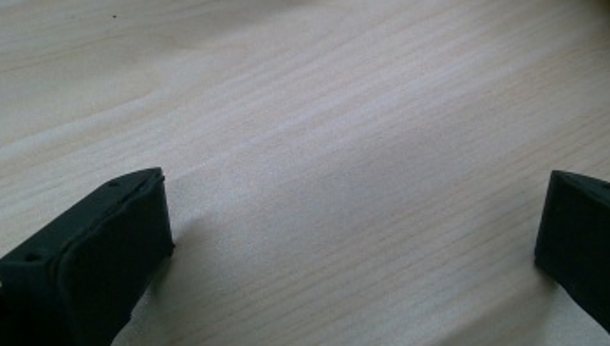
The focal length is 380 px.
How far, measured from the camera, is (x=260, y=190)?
4.13 inches

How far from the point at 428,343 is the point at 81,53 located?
0.448 ft

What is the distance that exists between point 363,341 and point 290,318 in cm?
1.8

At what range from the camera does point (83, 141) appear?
114 millimetres

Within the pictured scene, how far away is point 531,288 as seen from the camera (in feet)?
0.30

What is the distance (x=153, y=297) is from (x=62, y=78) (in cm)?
7.9

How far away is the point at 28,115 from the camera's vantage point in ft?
0.39

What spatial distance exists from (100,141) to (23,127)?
0.03 metres

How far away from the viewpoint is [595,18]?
0.418 ft

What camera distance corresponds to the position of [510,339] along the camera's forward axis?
0.285ft

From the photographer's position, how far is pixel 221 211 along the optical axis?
10.3cm

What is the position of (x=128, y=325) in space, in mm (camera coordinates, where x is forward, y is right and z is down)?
(91, -41, 36)

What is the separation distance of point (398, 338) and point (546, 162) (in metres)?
0.07

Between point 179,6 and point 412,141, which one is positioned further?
point 179,6

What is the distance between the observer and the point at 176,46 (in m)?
0.13

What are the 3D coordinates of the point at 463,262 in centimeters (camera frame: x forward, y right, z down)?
(9.5, 4.0, 2.3)

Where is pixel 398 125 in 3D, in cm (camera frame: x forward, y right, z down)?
(11.2, 2.8, -1.4)

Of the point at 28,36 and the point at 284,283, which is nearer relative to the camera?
the point at 284,283

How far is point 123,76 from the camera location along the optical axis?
12.3 centimetres

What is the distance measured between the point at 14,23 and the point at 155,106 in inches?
2.61

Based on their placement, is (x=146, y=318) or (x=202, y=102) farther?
(x=202, y=102)
